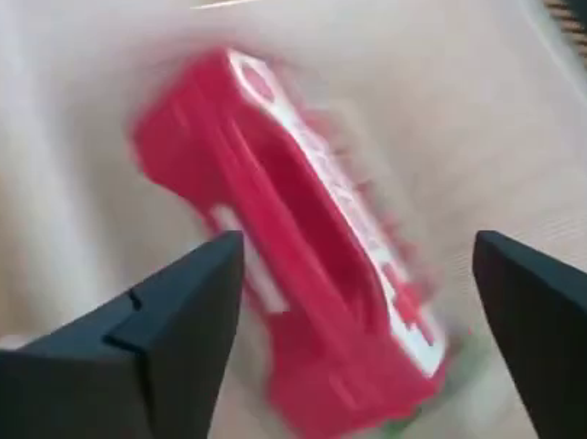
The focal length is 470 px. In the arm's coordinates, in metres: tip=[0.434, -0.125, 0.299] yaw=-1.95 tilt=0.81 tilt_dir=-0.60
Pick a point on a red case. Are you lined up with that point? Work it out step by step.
Red case: at (299, 278)
Spot straight below the gripper: (255, 351)
Gap right in the image ≈ 0.008 m
Gap up in the image ≈ 0.026 m
Image right, in the arm's axes = (cos(yaw), sin(yaw)) = (cos(-1.95), sin(-1.95)) = (-0.370, -0.929)
Image up, in the arm's axes = (-sin(yaw), cos(yaw)) = (0.929, -0.370)
Move = gap right · image right + gap up · image up = 0.008 · (-0.370, -0.929) + 0.026 · (0.929, -0.370) = (0.021, -0.017) m
Target = tip + move = (0.434, -0.125) + (0.021, -0.017) = (0.455, -0.142) m
Distance to move = √(0.021² + (-0.017)²) = 0.027 m
Lined up (within 0.02 m)? 0.027 ≥ 0.02, so no
